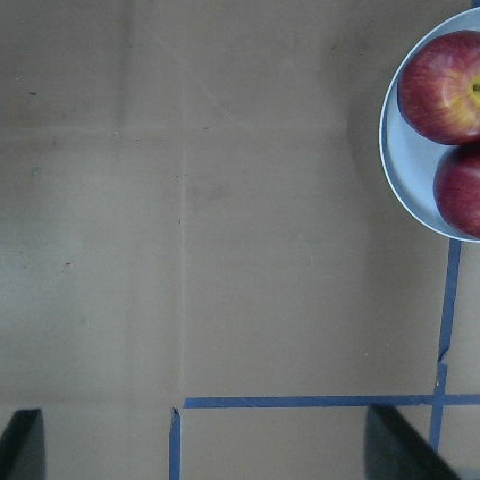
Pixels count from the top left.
Operator: How deep is the plate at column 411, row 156 relative to the fingertips, in the gripper's pointing direction, in centimeters?
Robot: 28.0
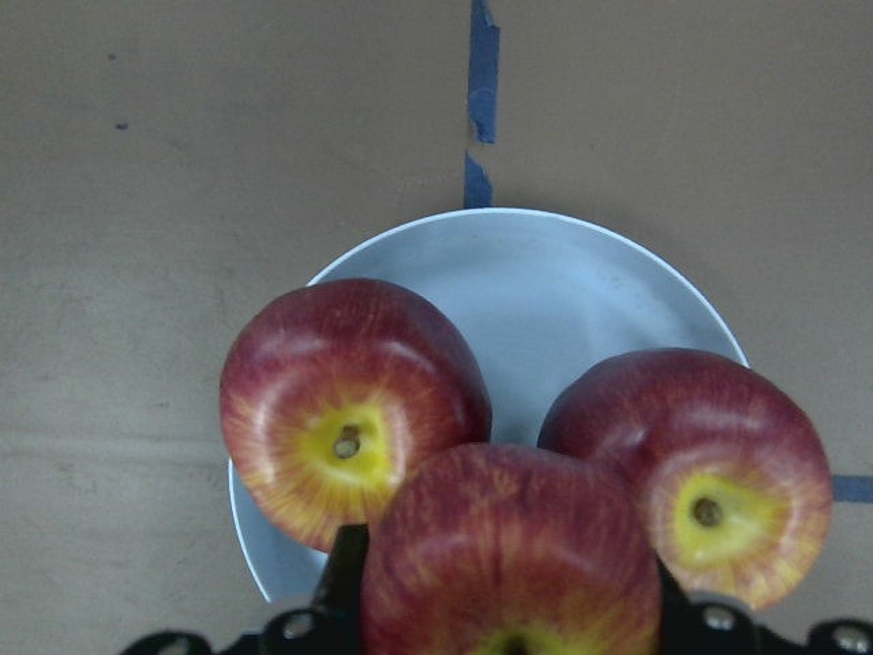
Operator: How deep is the plate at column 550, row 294 relative to the fingertips, in the gripper's pointing direction, in centimeters?
Robot: 6.8
